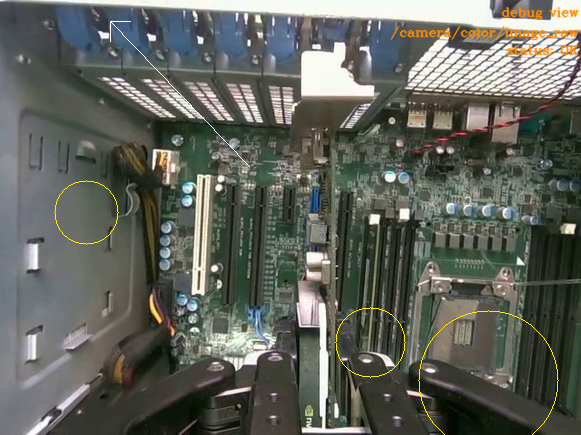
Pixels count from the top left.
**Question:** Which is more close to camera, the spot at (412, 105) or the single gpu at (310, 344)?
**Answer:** The single gpu at (310, 344)

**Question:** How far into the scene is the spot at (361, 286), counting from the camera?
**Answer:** 26.3 cm

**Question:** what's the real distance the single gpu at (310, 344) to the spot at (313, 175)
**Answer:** 15.3 cm

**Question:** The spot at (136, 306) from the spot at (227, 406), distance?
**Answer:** 17.9 cm

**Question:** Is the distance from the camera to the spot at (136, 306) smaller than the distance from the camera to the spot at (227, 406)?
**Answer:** No

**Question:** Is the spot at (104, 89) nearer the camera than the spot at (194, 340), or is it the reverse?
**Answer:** The spot at (104, 89)

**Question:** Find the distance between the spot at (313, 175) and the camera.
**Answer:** 26.1 cm

